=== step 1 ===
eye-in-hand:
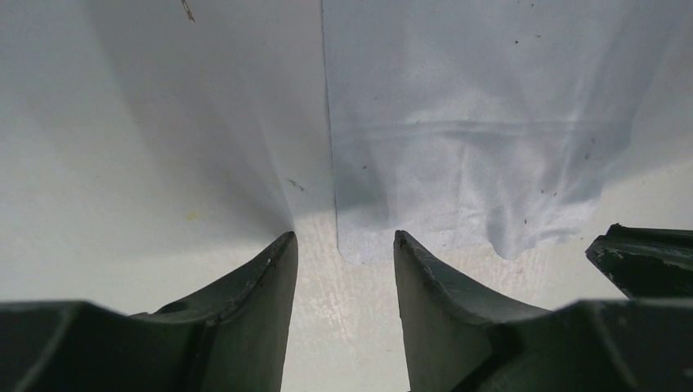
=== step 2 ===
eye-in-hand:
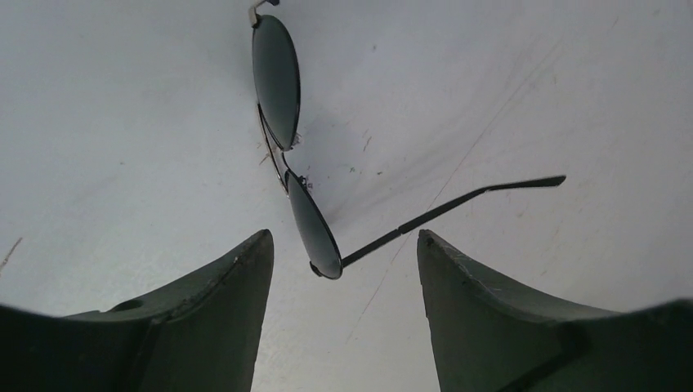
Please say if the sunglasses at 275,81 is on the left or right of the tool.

left

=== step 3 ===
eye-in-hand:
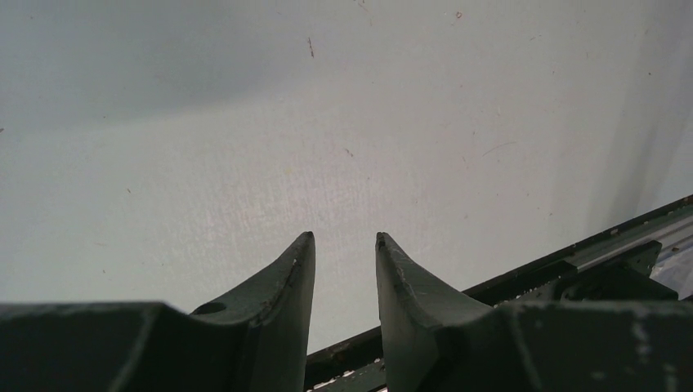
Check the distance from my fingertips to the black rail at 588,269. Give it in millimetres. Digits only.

423

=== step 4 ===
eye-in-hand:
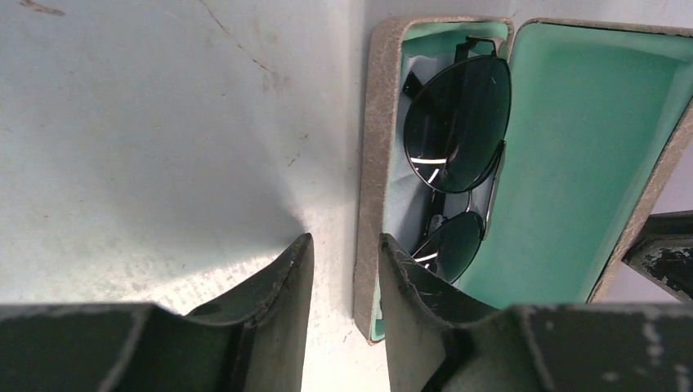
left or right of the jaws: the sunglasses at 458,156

right

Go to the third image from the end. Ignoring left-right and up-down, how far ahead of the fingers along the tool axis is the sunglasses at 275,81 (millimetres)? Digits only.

53

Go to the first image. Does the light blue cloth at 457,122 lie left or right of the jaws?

right

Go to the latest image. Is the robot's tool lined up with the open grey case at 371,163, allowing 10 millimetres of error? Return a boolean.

False

